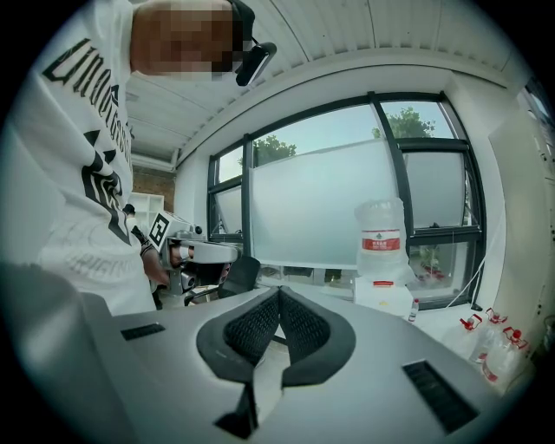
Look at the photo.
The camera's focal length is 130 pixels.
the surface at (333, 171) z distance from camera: 119 cm
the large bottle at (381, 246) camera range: 53 cm
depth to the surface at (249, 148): 169 cm
